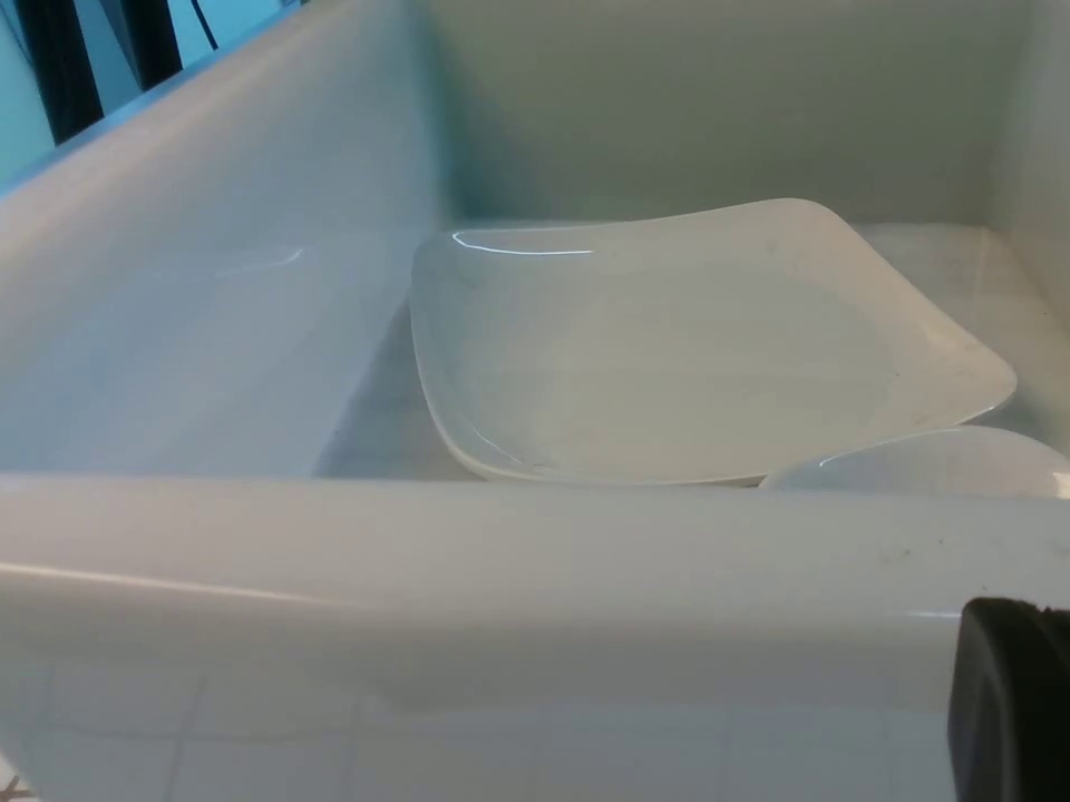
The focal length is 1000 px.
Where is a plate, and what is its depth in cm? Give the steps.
Pixel: (688, 349)
Opposite edges: (421, 376), (955, 323)
Span in pixels = √((955 − 421)² + (376 − 323)²) = 537 px
True span ≈ 24.8 cm
Distance = focal length × true span / span in pixels = 1000 × 24.8 / 537 = 46.2 cm
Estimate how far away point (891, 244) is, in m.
0.58
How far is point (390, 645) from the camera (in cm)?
14.2
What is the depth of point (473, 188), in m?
0.58
